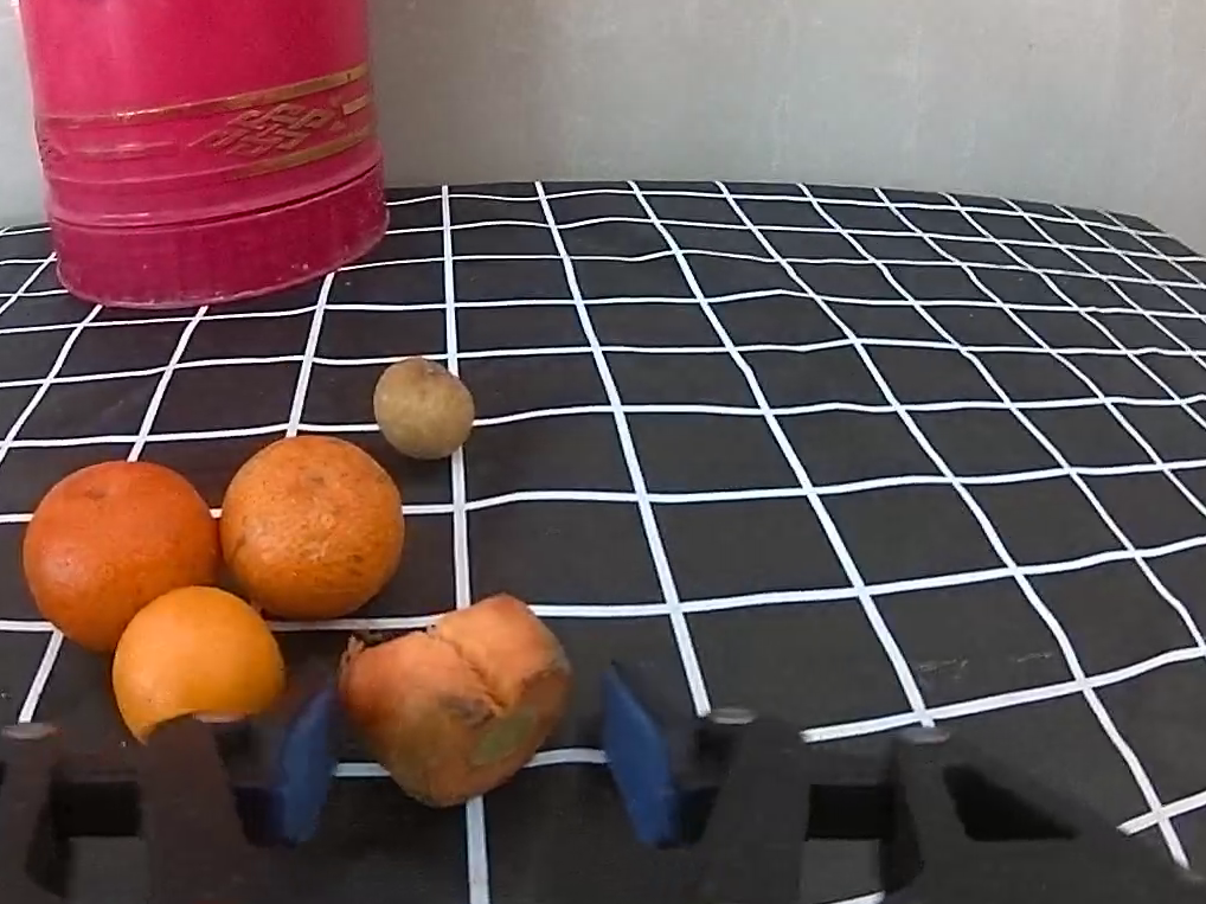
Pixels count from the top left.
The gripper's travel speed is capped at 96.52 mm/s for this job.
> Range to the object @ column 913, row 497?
Approx. 22.0 cm.
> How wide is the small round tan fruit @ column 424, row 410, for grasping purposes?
Approx. 2.8 cm.
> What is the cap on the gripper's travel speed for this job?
The gripper's travel speed is capped at 96.52 mm/s.
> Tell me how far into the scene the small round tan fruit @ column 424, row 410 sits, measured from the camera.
Approx. 22.4 cm.
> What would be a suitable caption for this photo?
A gripper reaches toward fruit and a carrot-like chunk on a black cloth with a white grid, near a pink container.
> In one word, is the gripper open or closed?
Open
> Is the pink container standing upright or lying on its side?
Standing upright
